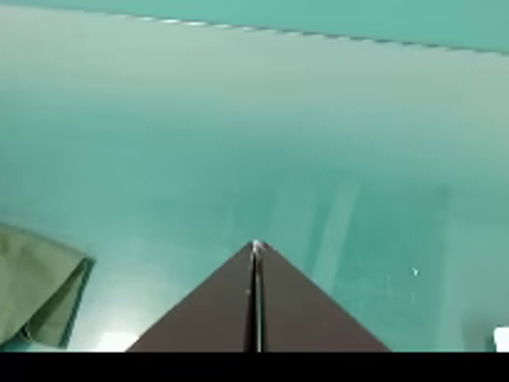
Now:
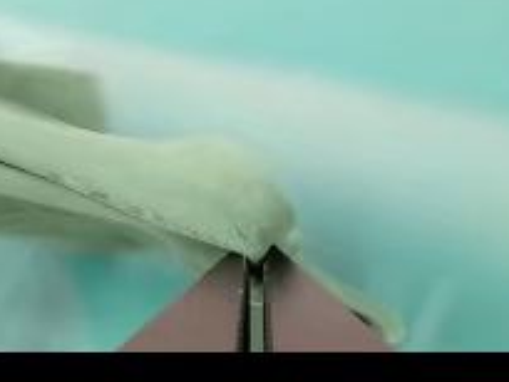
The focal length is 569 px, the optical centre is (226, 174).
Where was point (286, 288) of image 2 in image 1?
on the gripper
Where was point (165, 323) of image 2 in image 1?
on the gripper
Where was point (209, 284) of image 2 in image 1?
on the gripper
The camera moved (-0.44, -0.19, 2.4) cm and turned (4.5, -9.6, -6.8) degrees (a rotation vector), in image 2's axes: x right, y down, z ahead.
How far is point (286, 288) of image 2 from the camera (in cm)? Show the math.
Match in image 1: it moves with the camera, so can't triangulate
Estimated depth ≈ 13.2 cm
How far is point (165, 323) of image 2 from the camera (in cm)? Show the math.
Match in image 1: it moves with the camera, so can't triangulate
Estimated depth ≈ 11.4 cm
